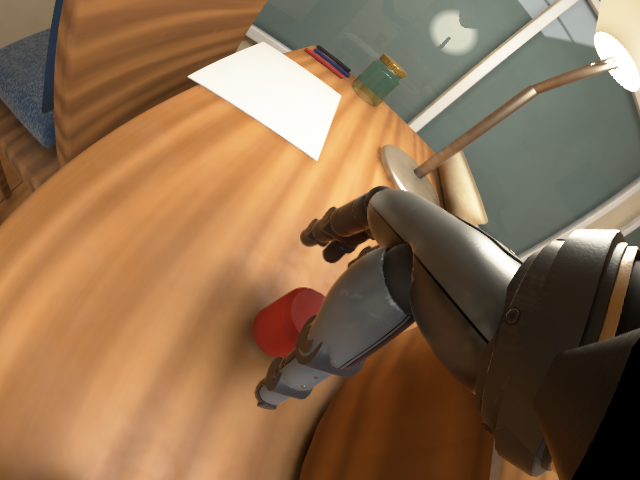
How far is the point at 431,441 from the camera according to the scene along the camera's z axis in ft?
0.322

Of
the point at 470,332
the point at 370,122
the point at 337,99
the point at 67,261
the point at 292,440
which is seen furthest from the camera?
the point at 370,122

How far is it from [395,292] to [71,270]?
0.667ft

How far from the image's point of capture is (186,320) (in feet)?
0.584

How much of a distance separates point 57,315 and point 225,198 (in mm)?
180

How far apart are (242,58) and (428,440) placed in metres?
0.544

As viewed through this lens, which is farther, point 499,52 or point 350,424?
point 499,52

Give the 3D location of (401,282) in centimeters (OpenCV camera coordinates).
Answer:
(2.5, 1.3, 8.2)

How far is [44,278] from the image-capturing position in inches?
4.73

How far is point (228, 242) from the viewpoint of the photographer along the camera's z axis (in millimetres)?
232

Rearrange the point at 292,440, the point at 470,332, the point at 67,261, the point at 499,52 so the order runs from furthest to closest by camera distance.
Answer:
the point at 499,52 > the point at 292,440 > the point at 67,261 > the point at 470,332

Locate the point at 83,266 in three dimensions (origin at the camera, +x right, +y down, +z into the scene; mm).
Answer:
(-166, 19, 144)

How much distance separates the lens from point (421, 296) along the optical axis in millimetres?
71

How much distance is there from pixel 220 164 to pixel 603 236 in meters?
0.293

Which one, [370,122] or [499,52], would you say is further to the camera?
[499,52]

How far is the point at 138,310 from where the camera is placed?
15.9 cm

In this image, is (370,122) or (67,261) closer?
(67,261)

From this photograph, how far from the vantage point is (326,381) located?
222 mm

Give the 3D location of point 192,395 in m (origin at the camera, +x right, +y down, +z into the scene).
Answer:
(-0.087, 0.106, 0.154)

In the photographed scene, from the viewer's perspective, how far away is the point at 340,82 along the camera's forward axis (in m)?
0.631

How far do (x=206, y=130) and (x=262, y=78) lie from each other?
196 mm

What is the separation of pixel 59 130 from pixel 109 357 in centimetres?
32.8

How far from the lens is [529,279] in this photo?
4.8 centimetres
